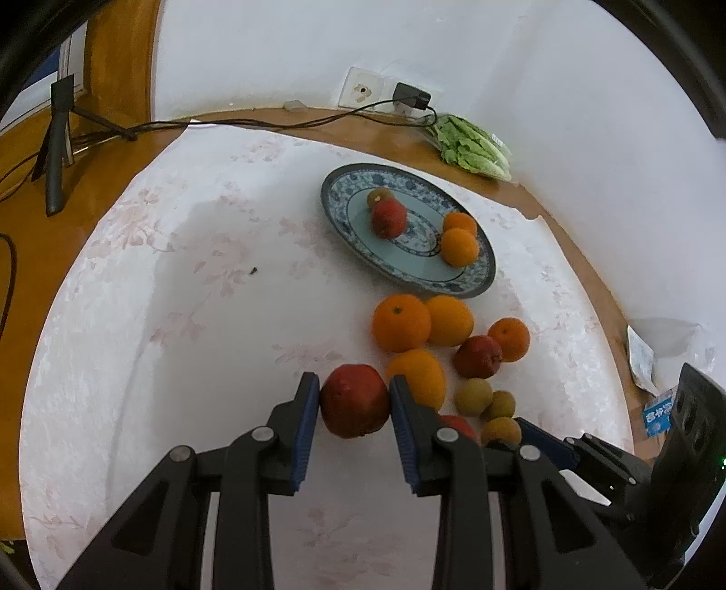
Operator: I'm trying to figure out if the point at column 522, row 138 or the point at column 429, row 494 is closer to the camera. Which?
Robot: point at column 429, row 494
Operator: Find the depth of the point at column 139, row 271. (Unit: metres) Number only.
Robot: 0.143
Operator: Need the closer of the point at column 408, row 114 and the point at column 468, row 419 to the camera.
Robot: point at column 468, row 419
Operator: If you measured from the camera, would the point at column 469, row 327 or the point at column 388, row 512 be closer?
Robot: point at column 388, row 512
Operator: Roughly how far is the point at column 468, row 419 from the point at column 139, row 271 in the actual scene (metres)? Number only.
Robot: 0.236
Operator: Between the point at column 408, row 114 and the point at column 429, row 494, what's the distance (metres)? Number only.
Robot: 0.679
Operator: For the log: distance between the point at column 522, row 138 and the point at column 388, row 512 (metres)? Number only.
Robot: 0.788
